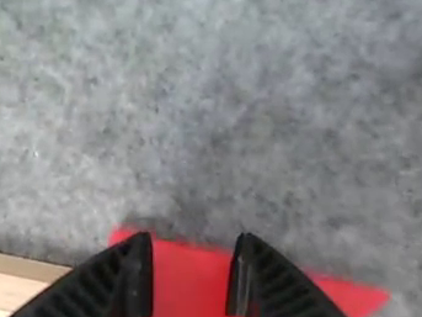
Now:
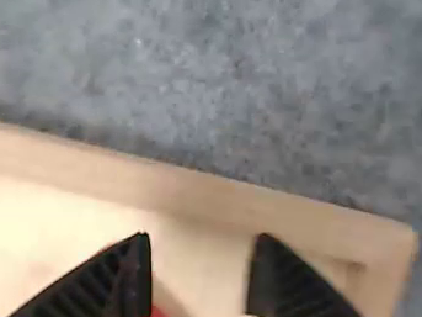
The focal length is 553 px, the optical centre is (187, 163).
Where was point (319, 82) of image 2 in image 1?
[222, 191]
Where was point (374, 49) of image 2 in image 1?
[279, 161]
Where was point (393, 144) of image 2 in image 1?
[298, 249]
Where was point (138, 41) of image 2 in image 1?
[35, 153]
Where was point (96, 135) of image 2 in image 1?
[0, 243]
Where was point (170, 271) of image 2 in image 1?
out of view
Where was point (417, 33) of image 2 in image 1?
[323, 145]
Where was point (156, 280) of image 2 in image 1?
out of view
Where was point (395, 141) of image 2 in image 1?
[300, 246]
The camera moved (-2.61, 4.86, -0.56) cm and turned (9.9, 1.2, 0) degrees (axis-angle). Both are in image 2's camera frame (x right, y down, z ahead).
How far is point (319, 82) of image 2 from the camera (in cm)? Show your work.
Match in image 1: (222, 191)
Lens distortion: small
Corrected for the turn = (222, 191) rotated by (-9.9, -1.2, 0) degrees = (211, 289)
Shift in y = 289 - 82 = 207 px
Pixels from centre = 289 - 163 = 126 px
Depth = (focal length * move down - pixels from centre * move ahead) / shift = (553 * 4.86 - 126 * (-0.56)) / 207 = (2687.58 - (-70.56)) / 207 = 2758.14 / 207 = 13.3 cm
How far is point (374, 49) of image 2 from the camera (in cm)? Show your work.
Match in image 1: (279, 161)
Lens distortion: small
Corrected for the turn = (279, 161) rotated by (-9.9, -1.2, 0) degrees = (268, 257)
Shift in y = 257 - 49 = 208 px
Pixels from centre = 257 - 163 = 94 px
Depth = (focal length * move down - pixels from centre * move ahead) / shift = (553 * 4.86 - 94 * (-0.56)) / 208 = (2687.58 - (-52.64)) / 208 = 2740.22 / 208 = 13.2 cm
